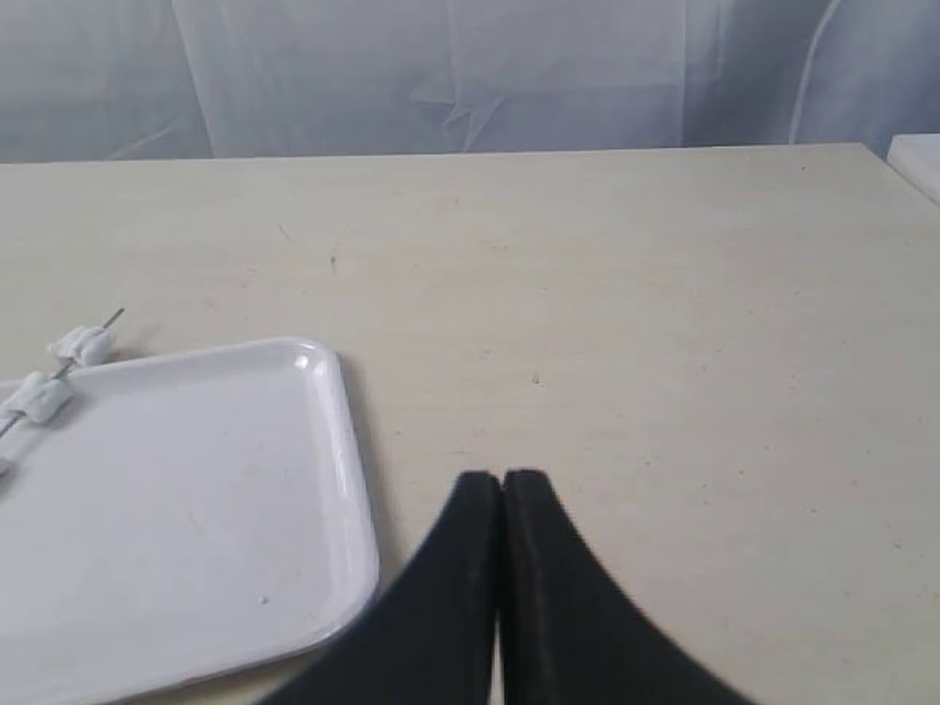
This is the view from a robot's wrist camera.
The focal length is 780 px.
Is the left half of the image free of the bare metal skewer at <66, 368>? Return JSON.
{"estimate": "no"}

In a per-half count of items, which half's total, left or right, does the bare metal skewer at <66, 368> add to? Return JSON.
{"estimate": "left"}

